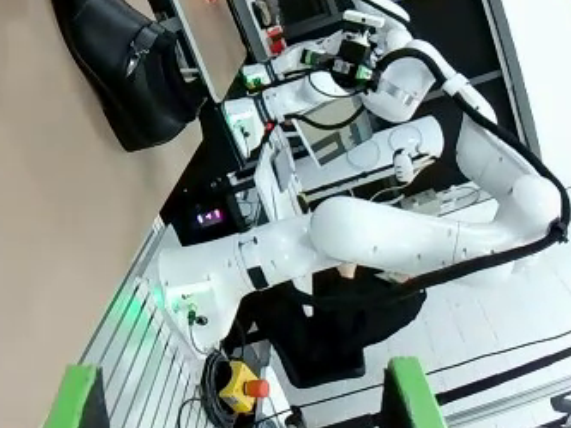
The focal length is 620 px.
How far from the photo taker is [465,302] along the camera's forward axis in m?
3.817

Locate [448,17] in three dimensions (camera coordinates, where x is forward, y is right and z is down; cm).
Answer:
(464.4, 129.7, -154.3)

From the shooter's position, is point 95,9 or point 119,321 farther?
point 119,321

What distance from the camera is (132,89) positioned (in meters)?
0.730

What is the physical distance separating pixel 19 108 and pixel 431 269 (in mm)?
719

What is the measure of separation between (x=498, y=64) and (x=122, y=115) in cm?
457.9

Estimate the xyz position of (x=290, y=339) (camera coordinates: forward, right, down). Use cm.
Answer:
(263.4, 2.5, 54.0)

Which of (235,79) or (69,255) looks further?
(235,79)

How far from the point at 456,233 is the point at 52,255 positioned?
688 mm

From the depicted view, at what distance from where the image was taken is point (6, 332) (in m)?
0.424

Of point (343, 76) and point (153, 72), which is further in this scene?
point (343, 76)

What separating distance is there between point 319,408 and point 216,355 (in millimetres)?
2384

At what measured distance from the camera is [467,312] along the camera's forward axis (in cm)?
373.2

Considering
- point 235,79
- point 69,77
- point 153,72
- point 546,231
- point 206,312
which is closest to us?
point 69,77

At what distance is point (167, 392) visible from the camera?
978 mm

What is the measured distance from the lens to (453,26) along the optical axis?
4.671 meters

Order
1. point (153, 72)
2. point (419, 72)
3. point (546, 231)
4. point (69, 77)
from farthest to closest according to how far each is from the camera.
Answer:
point (419, 72) > point (546, 231) > point (153, 72) > point (69, 77)

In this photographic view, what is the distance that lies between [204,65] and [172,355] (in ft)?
4.165

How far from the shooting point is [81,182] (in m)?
0.630

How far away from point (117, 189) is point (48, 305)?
24.7 centimetres

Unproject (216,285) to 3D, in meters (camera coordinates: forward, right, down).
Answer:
(1.069, -0.118, 0.123)

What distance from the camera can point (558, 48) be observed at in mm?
4345

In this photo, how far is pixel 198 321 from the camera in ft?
3.555
